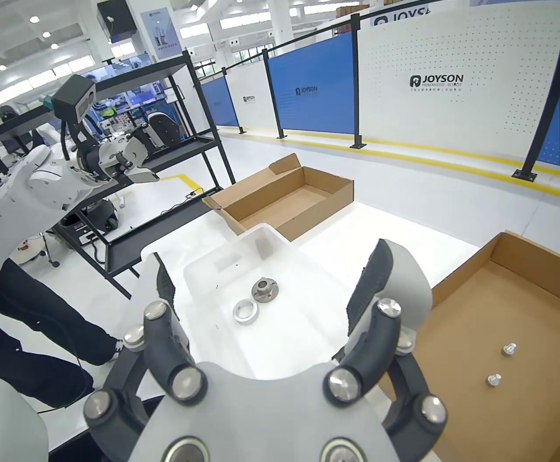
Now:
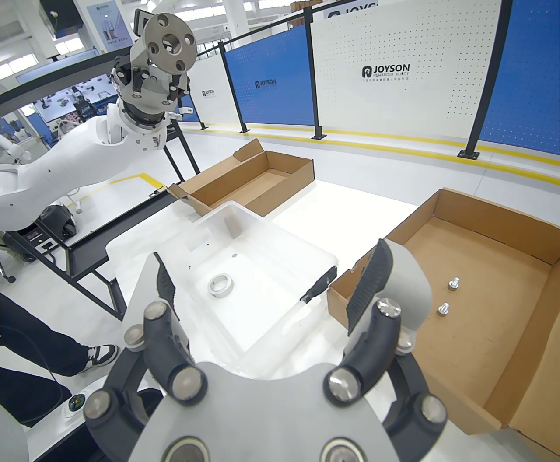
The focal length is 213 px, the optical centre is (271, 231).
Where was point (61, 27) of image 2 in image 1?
[116, 32]
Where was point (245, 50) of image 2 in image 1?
[288, 57]
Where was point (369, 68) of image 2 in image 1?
[418, 77]
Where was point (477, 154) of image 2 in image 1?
[534, 175]
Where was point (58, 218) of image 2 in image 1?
[103, 212]
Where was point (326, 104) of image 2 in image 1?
[367, 113]
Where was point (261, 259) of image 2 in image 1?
[290, 287]
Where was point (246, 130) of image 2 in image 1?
[283, 136]
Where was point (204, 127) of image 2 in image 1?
[243, 132]
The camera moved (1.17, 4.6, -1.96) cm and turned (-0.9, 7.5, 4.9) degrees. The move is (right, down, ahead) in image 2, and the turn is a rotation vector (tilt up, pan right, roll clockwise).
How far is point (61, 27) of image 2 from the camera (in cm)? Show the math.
In image 1: (116, 32)
Lens distortion: too large to triangulate
Estimated depth ≈ 288.6 cm
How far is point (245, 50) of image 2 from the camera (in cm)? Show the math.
In image 1: (288, 57)
Lens distortion: too large to triangulate
Estimated depth ≈ 246.7 cm
